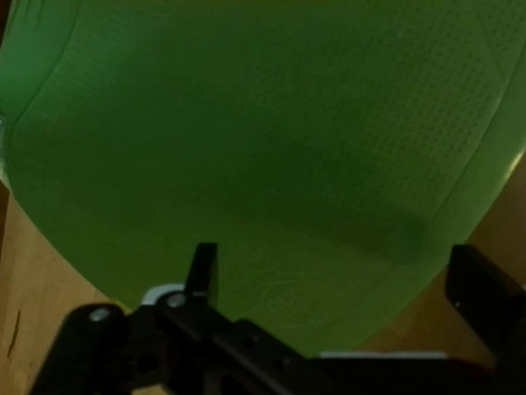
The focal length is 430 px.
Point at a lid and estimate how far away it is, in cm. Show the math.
Position in the image: (254, 129)
Opposite edges: (0, 177), (507, 177)
Span in pixels = 507 - 0 = 507 px
Real span ≈ 21.7 cm
Distance = focal length · real span / span in pixels = 430 · 21.7 / 507 = 18.4 cm
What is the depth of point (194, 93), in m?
0.17
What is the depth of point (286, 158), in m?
0.17
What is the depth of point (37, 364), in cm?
56.9
